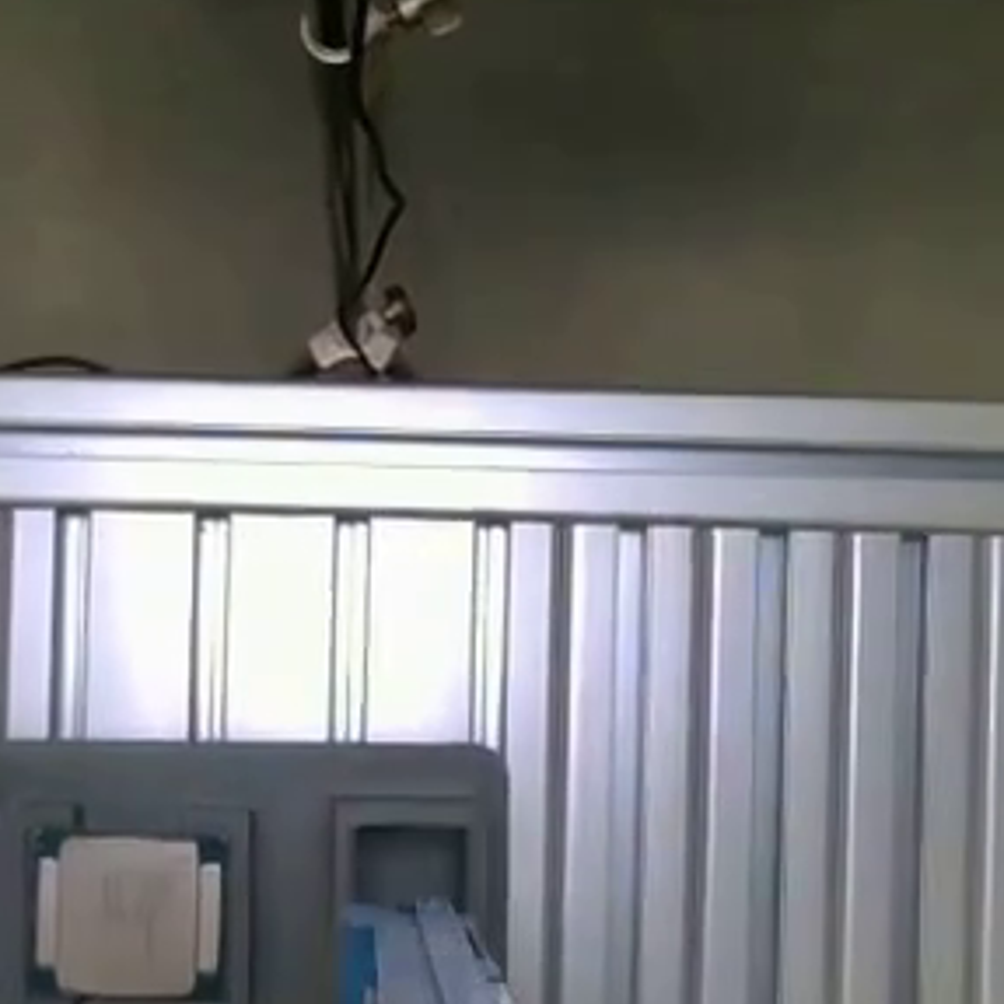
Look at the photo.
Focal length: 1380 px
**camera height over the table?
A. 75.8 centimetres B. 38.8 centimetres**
B

